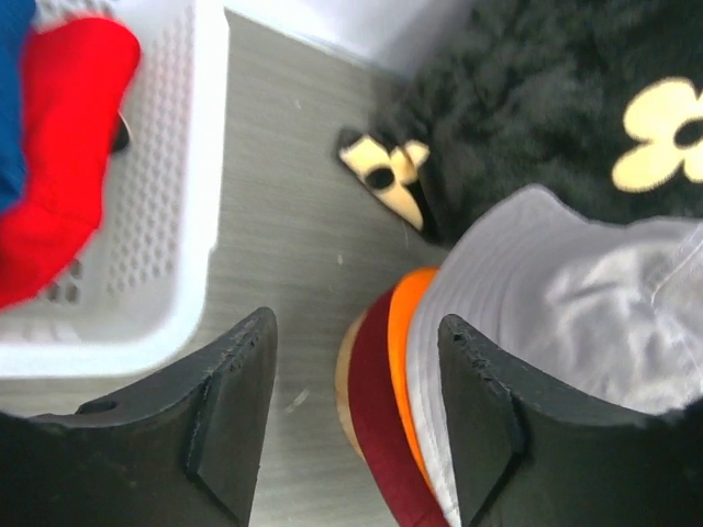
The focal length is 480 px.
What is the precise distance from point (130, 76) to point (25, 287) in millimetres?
150

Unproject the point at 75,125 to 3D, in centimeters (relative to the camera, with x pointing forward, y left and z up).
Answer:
(25.2, 14.6, 7.3)

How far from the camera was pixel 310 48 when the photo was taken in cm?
45.4

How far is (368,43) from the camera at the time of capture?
0.49 metres

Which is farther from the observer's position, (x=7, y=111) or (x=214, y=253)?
(x=214, y=253)

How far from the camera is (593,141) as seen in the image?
0.36 meters

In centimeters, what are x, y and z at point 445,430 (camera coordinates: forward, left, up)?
(23.0, -4.6, -8.2)

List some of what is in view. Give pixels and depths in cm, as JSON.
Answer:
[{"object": "red hat", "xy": [49, 165], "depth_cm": 23.8}]

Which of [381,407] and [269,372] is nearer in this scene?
[269,372]

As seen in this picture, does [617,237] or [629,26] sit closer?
[617,237]

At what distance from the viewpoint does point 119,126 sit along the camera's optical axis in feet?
0.93

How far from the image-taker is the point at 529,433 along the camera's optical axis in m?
0.07

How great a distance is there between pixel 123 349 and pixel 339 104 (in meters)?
0.33

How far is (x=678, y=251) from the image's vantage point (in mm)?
213

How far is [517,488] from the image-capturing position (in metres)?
0.07

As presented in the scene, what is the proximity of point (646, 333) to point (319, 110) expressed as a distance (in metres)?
0.34

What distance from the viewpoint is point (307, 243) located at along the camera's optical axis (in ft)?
1.31

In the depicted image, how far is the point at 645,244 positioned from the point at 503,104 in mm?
205
